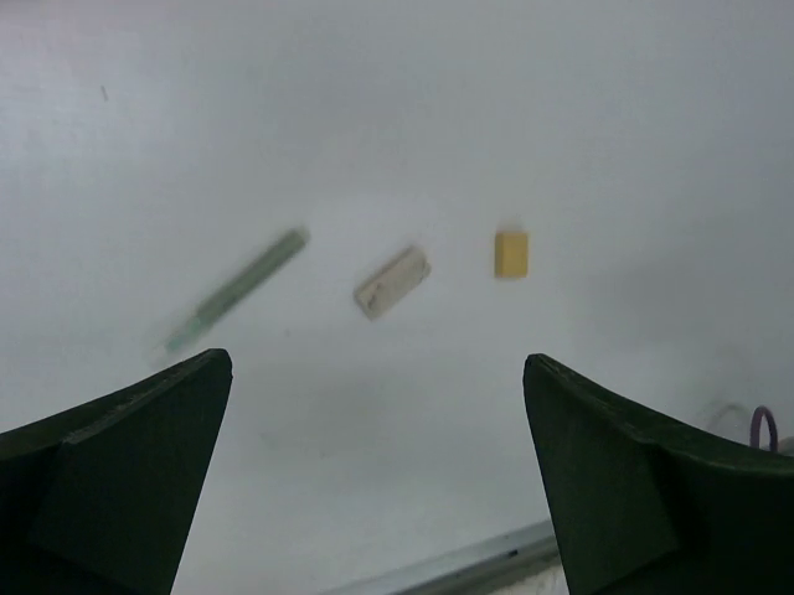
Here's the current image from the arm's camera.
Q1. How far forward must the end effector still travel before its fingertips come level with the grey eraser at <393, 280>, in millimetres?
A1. 145 millimetres from the fingertips.

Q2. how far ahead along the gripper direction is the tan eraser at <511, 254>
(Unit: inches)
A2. About 7.2 inches, forward only.

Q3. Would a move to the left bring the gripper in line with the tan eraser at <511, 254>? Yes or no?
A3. no

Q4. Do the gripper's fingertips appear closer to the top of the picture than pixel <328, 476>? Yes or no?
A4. Yes.

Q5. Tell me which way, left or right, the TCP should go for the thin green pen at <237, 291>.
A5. Easy: left.

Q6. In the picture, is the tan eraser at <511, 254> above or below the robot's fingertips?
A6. In the picture, the tan eraser at <511, 254> is above the robot's fingertips.

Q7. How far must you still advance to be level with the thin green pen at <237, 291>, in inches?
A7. That'd be 4.5 inches.

